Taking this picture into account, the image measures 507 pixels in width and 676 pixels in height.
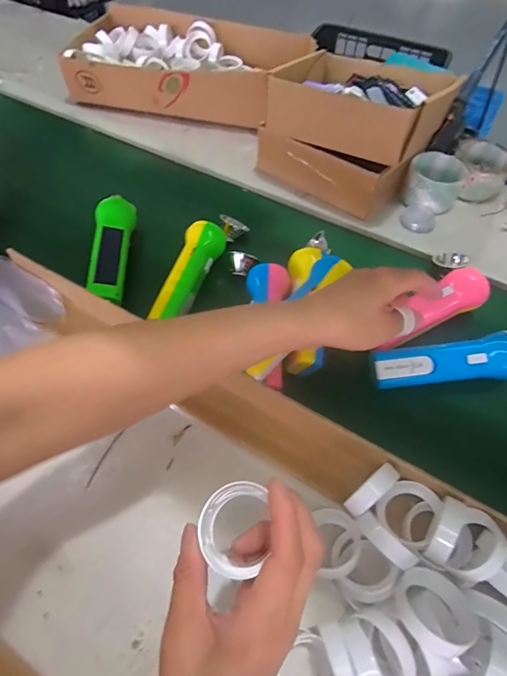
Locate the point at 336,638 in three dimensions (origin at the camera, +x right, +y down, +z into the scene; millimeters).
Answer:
(60, 219, 272)

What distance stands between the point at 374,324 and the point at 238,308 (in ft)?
0.351

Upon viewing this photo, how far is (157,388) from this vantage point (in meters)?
0.255

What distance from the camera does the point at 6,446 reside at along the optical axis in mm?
214

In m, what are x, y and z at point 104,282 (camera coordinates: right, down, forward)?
(-0.179, -0.066, 0.457)

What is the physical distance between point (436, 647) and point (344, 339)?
0.218 meters

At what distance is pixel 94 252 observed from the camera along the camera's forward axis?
0.477m

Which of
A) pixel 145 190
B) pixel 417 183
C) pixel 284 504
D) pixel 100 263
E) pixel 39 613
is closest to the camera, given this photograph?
pixel 284 504

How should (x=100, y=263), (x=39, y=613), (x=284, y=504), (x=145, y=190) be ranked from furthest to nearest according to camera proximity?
(x=145, y=190), (x=100, y=263), (x=39, y=613), (x=284, y=504)

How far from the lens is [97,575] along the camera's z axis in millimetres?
327

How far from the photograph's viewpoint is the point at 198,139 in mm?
675

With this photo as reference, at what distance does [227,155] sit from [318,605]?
0.629m

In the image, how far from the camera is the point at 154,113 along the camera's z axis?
69.3 centimetres

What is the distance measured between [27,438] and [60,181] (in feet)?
1.864

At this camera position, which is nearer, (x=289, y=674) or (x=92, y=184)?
(x=289, y=674)

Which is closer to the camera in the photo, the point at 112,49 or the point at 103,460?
the point at 103,460

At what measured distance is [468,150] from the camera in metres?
0.601

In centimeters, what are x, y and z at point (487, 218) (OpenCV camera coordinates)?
(34.3, -17.4, 56.2)

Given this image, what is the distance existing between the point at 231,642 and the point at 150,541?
17.9 centimetres

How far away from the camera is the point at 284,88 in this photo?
51.8cm

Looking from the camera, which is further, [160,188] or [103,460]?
[160,188]

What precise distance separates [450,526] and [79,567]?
0.314 m

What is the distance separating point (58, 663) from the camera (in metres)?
0.290
